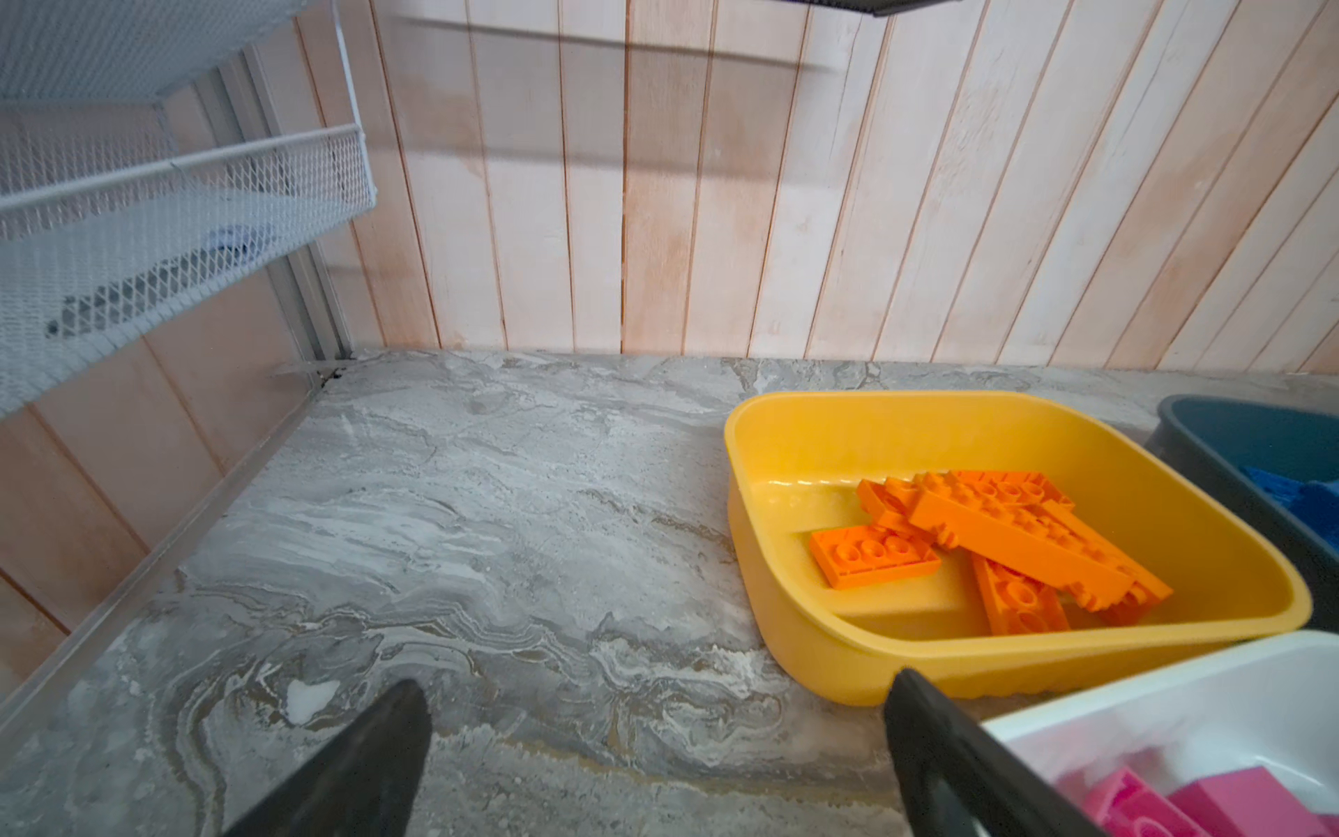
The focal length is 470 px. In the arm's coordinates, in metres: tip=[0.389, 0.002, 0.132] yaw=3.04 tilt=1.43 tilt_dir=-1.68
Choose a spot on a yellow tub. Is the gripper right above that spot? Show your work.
Yellow tub: pixel (806, 443)
Where the gripper would land: below the image
Gap right in the image ≈ 0.109 m
Gap up in the image ≈ 0.203 m
Image right, in the arm's axes = (cos(yaw), sin(yaw)) = (cos(3.04), sin(3.04)) = (-0.995, 0.101)
Image up, in the arm's axes = (-sin(yaw), cos(yaw)) = (-0.101, -0.995)
Move = gap right × image right + gap up × image up = 0.109 × (-0.995, 0.101) + 0.203 × (-0.101, -0.995) = (-0.129, -0.191) m
Goal = tip + move = (0.389, 0.002) + (-0.129, -0.191) = (0.260, -0.189) m
Distance to move = √((-0.129)² + (-0.191)²) = 0.230 m
Lined up (within 0.02 m)? 0.230 ≥ 0.02, so no
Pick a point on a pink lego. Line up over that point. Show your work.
Pink lego: pixel (1123, 803)
Where the gripper would land: below the image
Gap right in the image ≈ 0.181 m
Gap up in the image ≈ 0.018 m
Image right, in the arm's axes = (cos(yaw), sin(yaw)) = (cos(3.04), sin(3.04)) = (-0.995, 0.101)
Image up, in the arm's axes = (-sin(yaw), cos(yaw)) = (-0.101, -0.995)
Move = gap right × image right + gap up × image up = 0.181 × (-0.995, 0.101) + 0.018 × (-0.101, -0.995) = (-0.182, 0.000) m
Goal = tip + move = (0.389, 0.002) + (-0.182, 0.000) = (0.207, 0.002) m
Distance to move = √((-0.182)² + 0.000²) = 0.182 m
Lined up before the move (within 0.02 m)? 0.182 ≥ 0.02, so no
